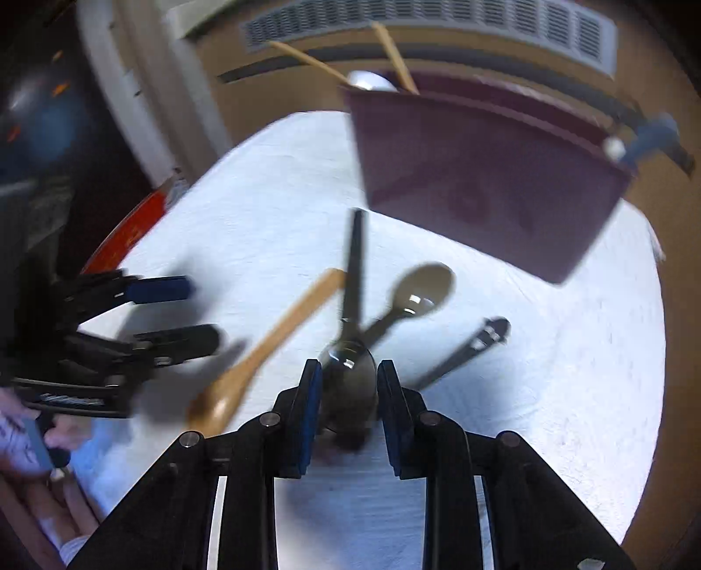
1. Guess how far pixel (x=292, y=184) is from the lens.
I'd say 25.1 cm.
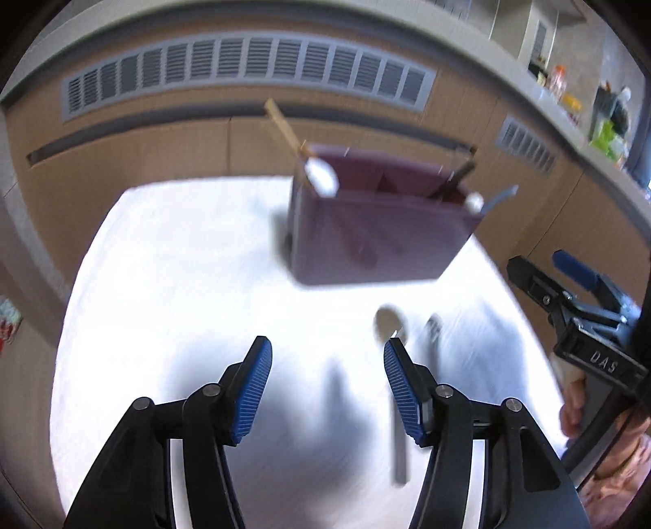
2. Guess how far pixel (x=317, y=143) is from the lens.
I'd say 34.0 cm.
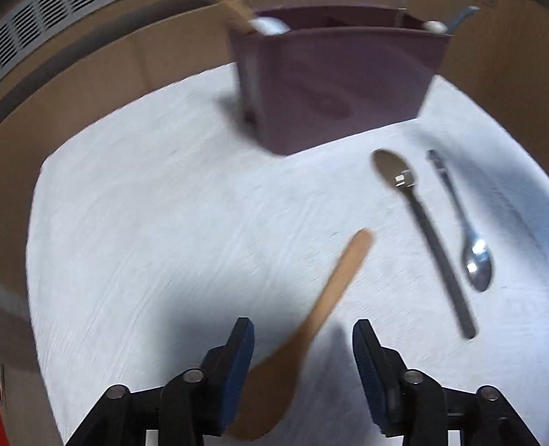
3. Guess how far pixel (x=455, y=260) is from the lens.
I'd say 16.9 cm.
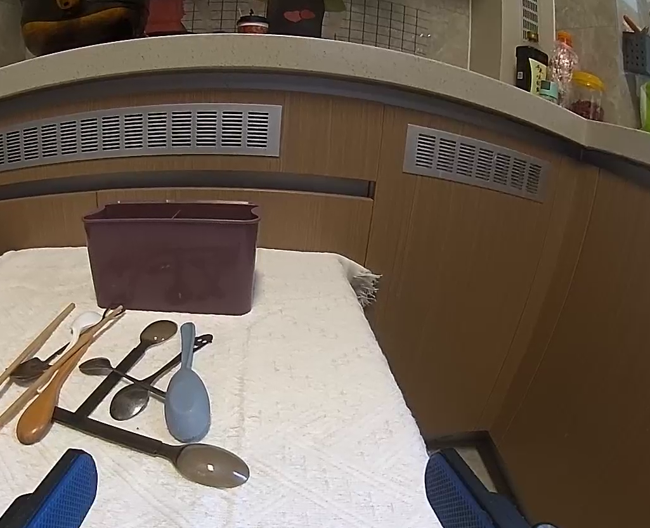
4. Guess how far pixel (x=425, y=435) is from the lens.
I'd say 83.5 cm.
